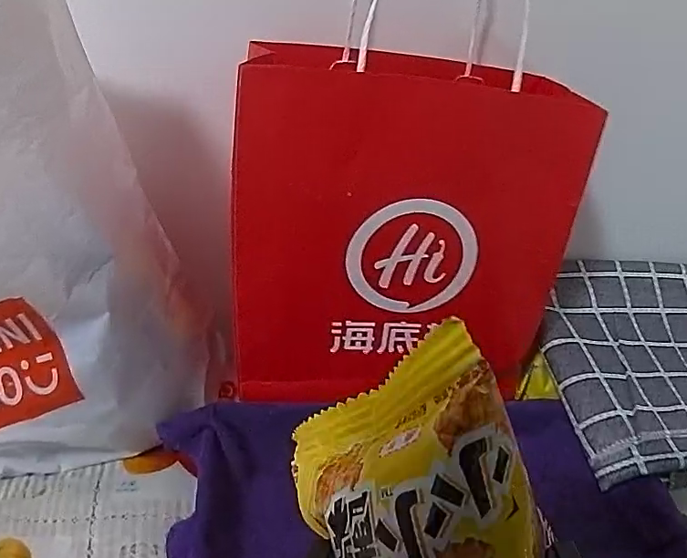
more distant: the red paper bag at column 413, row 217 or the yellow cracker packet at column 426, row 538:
red paper bag
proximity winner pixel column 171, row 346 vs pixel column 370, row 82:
pixel column 370, row 82
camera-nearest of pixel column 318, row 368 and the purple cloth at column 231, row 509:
purple cloth at column 231, row 509
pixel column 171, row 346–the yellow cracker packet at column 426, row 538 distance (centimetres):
31.2
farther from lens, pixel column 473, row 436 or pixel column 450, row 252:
pixel column 450, row 252
